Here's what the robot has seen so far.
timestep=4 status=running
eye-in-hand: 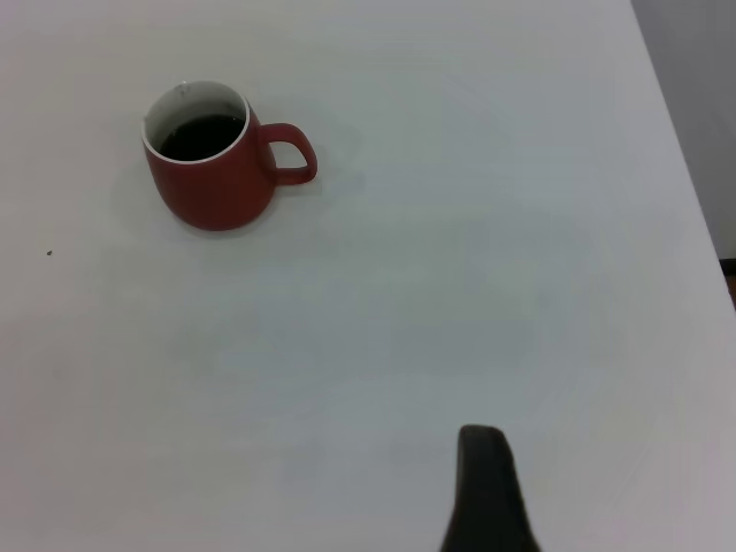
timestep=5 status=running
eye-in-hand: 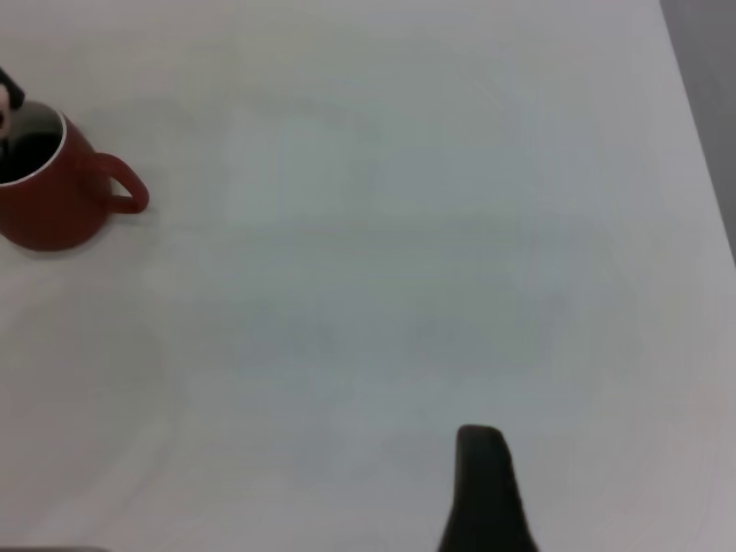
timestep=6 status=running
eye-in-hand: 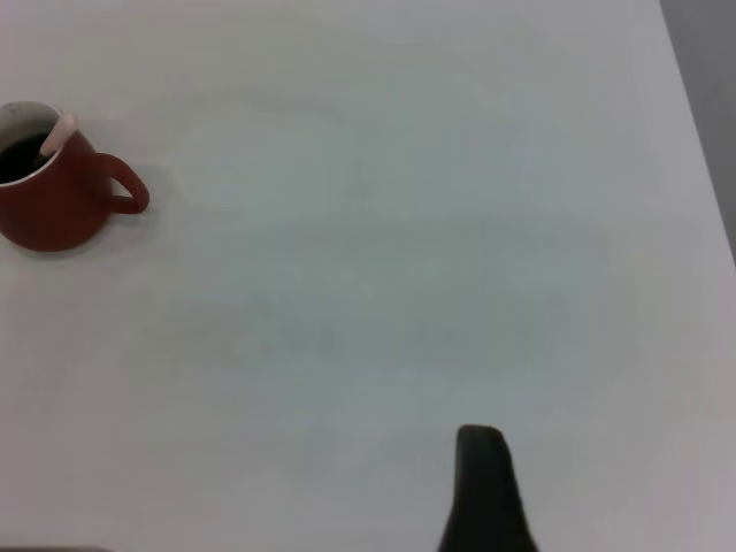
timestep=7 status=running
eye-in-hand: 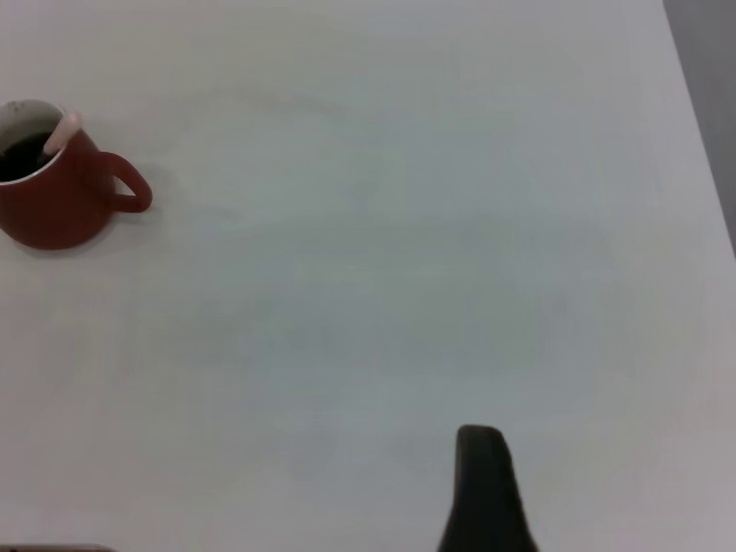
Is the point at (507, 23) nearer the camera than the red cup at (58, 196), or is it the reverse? the red cup at (58, 196)
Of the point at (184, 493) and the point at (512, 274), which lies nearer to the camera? the point at (184, 493)
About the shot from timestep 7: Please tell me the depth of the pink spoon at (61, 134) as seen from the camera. roughly 492 millimeters
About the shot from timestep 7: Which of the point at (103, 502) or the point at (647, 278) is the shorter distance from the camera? the point at (103, 502)
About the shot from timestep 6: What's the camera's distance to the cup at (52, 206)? roughly 512 millimeters
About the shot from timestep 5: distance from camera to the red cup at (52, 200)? roughly 508 millimeters
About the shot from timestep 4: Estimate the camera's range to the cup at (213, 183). roughly 505 millimeters
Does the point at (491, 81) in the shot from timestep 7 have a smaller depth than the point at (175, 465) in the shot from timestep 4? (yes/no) no
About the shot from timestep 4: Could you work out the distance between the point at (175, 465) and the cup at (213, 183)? roughly 200 millimeters
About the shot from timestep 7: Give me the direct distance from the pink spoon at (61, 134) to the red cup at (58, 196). roughly 45 millimeters
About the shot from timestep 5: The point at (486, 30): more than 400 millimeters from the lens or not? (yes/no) yes
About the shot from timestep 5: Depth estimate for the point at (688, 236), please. roughly 566 millimeters
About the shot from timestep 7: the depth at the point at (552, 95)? roughly 640 millimeters
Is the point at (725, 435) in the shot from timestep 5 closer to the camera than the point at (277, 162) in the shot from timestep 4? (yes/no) yes
